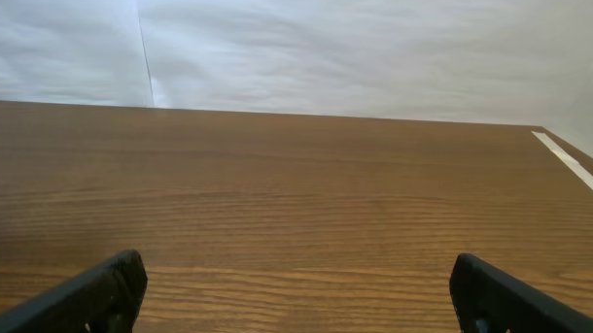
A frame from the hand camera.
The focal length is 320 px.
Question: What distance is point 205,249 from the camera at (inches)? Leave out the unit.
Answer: 12.8

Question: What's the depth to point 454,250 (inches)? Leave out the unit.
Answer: 13.6

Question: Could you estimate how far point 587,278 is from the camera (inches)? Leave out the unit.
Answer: 12.8

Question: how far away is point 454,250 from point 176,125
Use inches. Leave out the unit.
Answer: 18.4

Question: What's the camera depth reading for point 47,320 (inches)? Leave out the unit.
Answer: 2.5

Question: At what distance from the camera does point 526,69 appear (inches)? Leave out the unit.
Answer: 23.7

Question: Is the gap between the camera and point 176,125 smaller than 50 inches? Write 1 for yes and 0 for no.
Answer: 1

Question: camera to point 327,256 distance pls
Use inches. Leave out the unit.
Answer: 12.9

